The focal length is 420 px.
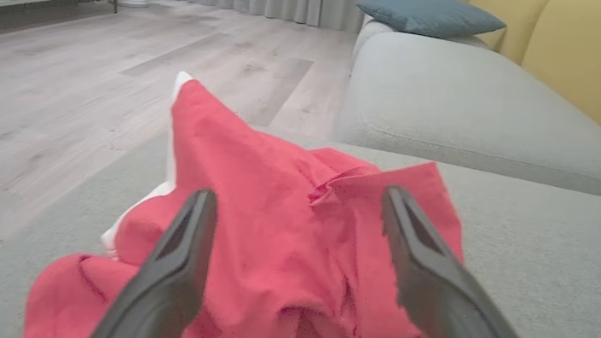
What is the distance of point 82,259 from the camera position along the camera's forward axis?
0.24 meters

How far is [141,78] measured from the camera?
1.74 m

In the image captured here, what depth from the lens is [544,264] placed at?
34.1cm

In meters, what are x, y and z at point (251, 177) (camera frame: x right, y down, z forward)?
(-0.030, 0.005, 0.249)

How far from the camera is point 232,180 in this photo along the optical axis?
9.44 inches

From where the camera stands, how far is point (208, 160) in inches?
9.59

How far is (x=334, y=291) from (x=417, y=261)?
0.15 metres

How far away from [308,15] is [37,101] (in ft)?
9.15

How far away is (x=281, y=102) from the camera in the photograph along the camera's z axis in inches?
69.26

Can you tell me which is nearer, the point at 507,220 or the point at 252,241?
the point at 252,241

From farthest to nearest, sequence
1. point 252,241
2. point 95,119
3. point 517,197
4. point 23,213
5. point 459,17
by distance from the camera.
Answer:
point 459,17 > point 95,119 > point 23,213 > point 517,197 > point 252,241

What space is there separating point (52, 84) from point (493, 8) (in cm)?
199.9

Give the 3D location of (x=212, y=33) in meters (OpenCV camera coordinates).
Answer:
(-0.588, -0.906, 2.769)

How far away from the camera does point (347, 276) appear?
22.1cm

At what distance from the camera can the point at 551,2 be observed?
4.752ft

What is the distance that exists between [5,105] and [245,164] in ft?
4.73

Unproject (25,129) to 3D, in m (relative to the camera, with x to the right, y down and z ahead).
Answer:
(-0.816, -0.117, 1.208)

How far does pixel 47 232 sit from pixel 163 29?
101.36 inches

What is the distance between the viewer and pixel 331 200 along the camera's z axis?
0.22 metres

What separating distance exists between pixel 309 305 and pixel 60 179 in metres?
1.00

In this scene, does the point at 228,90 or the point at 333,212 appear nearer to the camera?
the point at 333,212

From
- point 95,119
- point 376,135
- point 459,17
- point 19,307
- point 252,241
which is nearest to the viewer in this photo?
point 252,241

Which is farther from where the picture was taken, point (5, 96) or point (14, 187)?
point (5, 96)
